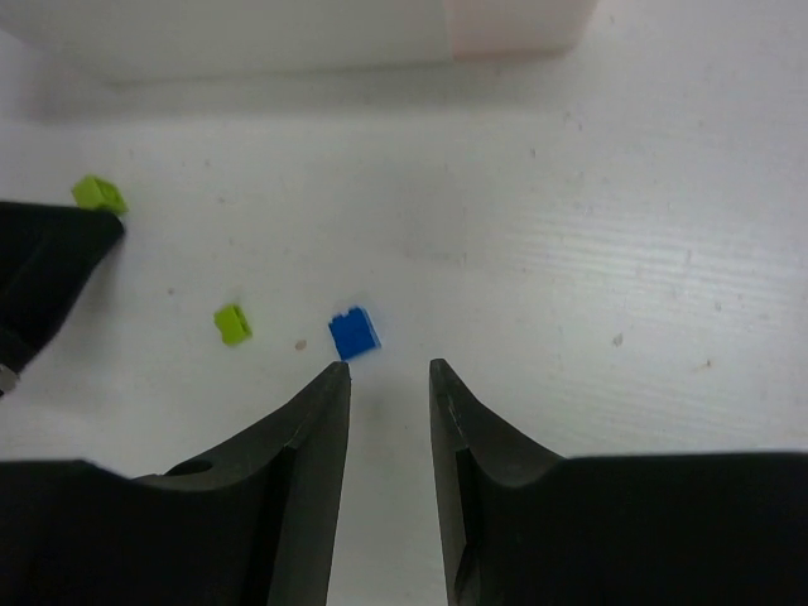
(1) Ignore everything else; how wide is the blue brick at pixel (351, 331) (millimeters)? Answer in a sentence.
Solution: Measured across, the blue brick at pixel (351, 331) comes to 18 mm.
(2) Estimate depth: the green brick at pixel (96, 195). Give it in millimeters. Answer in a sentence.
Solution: In camera coordinates, the green brick at pixel (96, 195) has a depth of 230 mm.
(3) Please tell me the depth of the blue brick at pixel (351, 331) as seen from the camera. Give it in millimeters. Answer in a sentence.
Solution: The distance from the camera to the blue brick at pixel (351, 331) is 206 mm.
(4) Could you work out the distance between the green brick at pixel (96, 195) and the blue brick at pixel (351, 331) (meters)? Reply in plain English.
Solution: Straight-line distance, the green brick at pixel (96, 195) to the blue brick at pixel (351, 331): 0.139 m.
